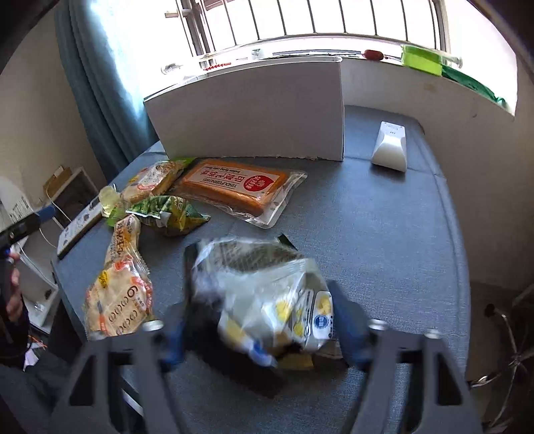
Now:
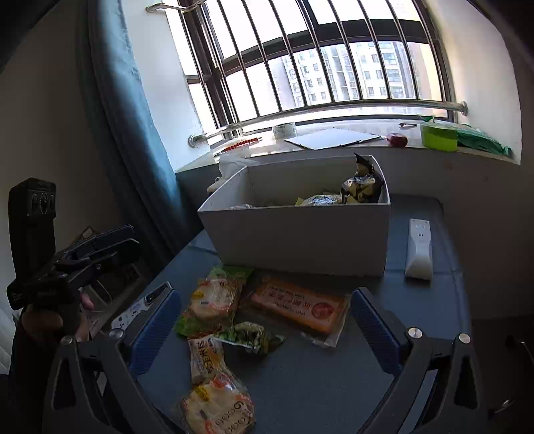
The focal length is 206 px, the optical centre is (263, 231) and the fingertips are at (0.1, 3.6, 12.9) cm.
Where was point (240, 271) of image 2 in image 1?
[182, 159]
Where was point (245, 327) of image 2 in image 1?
[159, 197]
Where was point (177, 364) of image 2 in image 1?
[100, 255]
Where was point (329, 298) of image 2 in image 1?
[269, 172]
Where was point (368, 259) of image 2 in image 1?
[320, 136]
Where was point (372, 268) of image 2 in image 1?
[327, 148]
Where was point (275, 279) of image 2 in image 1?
[214, 160]
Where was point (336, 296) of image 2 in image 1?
[278, 171]
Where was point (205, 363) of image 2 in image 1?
[118, 246]
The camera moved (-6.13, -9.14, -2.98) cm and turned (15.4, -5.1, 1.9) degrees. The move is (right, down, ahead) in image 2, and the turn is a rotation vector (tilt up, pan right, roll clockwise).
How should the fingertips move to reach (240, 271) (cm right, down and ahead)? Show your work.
Match in image 1: (182, 159)
Lens distortion: too large to triangulate
Estimated depth ≈ 33.8 cm
Right of the camera ≈ -3.8 cm
Down from the camera ≈ 6.8 cm
From the fingertips = (right, down, depth) - fingertips = (-3.8, 6.8, 33.8) - (0.1, 3.6, 12.9) = (-3.9, 3.2, 20.9) cm
Is that point where the fingertips would close? no
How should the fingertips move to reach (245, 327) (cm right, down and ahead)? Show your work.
Match in image 1: (159, 197)
Lens distortion: too large to triangulate
Estimated depth ≈ 21.7 cm
Right of the camera ≈ -2.1 cm
Down from the camera ≈ 11.0 cm
From the fingertips = (right, down, depth) - fingertips = (-2.1, 11.0, 21.7) - (0.1, 3.6, 12.9) = (-2.2, 7.4, 8.8) cm
Is that point where the fingertips would close? no
